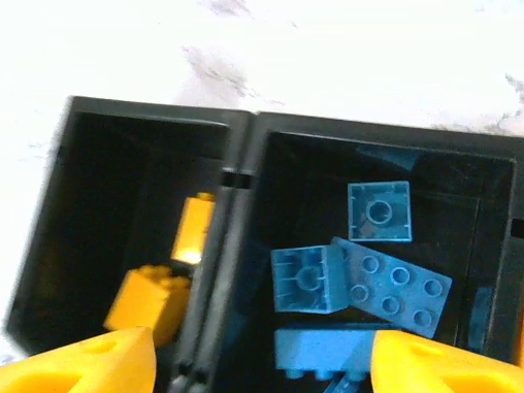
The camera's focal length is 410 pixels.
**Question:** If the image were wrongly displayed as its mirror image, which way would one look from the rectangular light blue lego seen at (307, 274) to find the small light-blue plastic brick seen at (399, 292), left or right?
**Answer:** Left

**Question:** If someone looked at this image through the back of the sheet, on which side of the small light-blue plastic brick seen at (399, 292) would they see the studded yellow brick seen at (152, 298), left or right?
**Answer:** Right

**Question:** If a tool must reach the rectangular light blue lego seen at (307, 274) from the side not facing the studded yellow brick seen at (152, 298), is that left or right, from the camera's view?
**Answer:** Right

